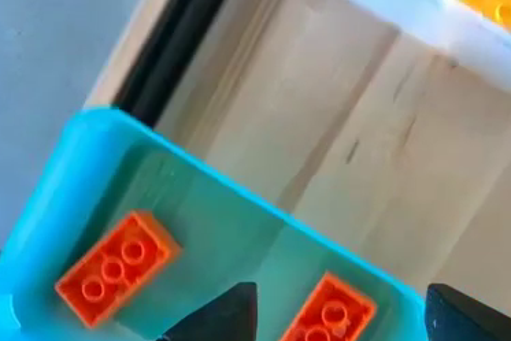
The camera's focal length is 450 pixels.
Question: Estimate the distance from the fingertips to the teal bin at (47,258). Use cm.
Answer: roughly 19.8 cm

